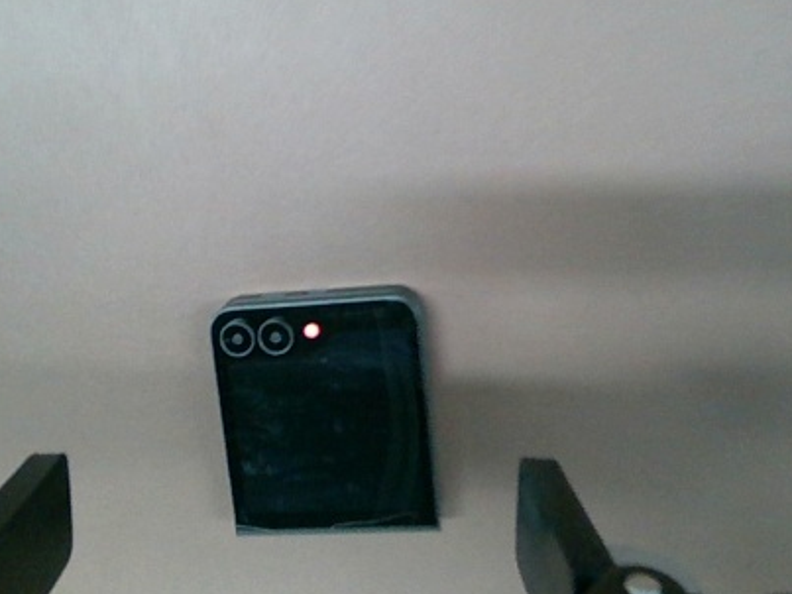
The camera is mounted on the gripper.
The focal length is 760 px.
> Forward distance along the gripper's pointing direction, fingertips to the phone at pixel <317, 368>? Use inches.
3.5 in
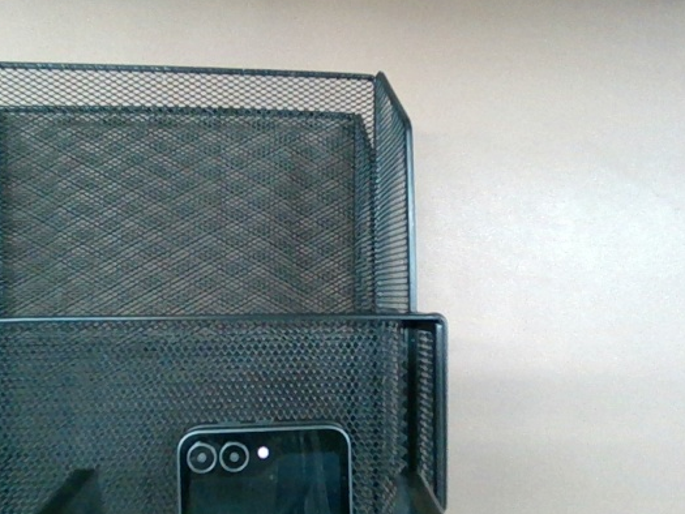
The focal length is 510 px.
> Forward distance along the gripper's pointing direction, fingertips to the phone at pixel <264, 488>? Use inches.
1.8 in
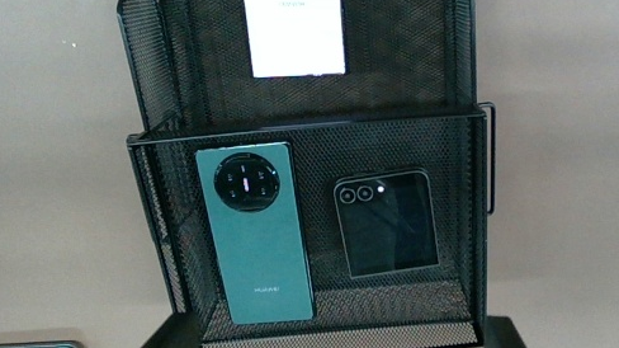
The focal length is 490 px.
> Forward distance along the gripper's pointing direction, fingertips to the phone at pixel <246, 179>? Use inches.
8.4 in
